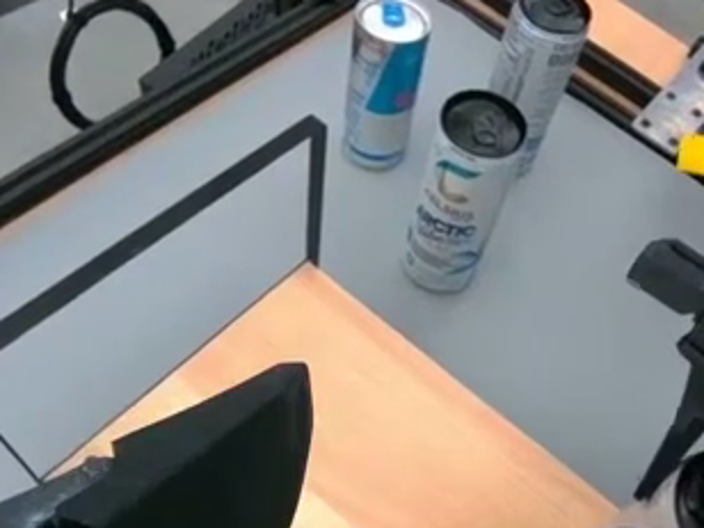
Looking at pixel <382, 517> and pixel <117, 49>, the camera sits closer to pixel <382, 517>.
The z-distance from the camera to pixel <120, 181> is 23 inches.
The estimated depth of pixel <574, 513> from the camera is 16 inches.
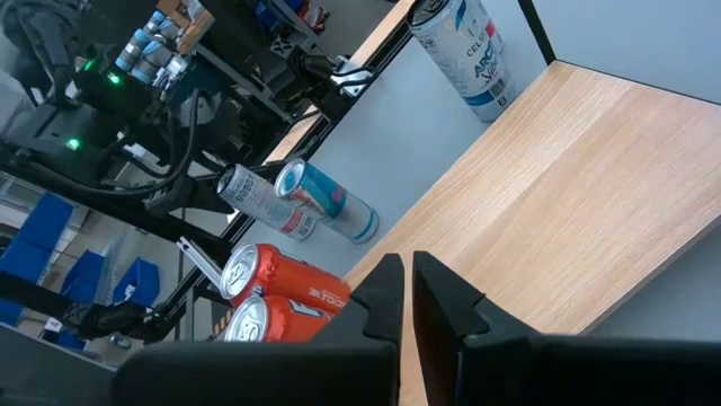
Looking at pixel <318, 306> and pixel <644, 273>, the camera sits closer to pixel <644, 273>.
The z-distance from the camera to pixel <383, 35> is 29 inches.
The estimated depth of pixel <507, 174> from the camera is 13 inches.
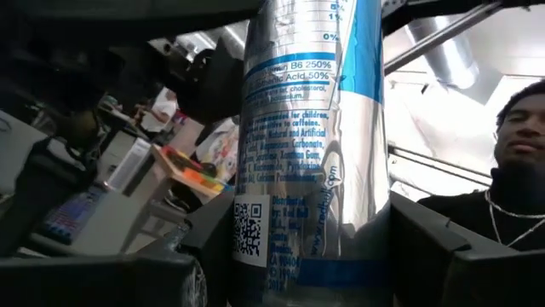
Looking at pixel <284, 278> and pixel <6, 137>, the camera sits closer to pixel <284, 278>.
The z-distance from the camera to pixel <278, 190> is 3 inches.
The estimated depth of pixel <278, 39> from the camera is 4 inches.
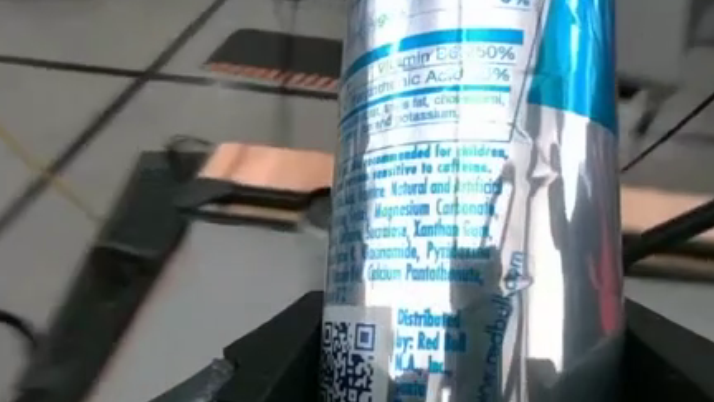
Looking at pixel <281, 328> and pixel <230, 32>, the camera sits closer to pixel <281, 328>.
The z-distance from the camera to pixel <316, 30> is 120 inches.
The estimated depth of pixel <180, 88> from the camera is 102 inches.
